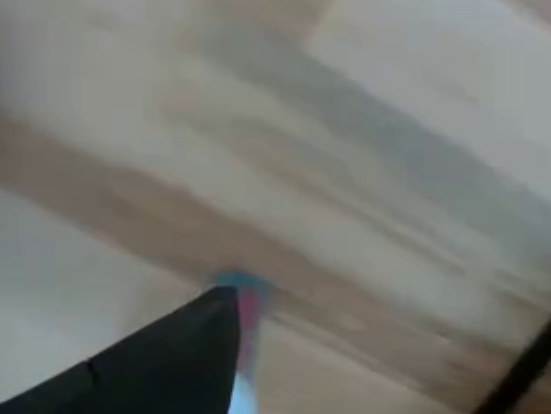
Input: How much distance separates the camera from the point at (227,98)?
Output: 19.1 cm
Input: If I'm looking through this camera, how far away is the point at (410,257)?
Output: 20.8 cm
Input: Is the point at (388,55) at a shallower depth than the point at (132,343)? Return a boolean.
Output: false
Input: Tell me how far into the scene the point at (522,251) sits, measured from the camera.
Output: 20.4 cm
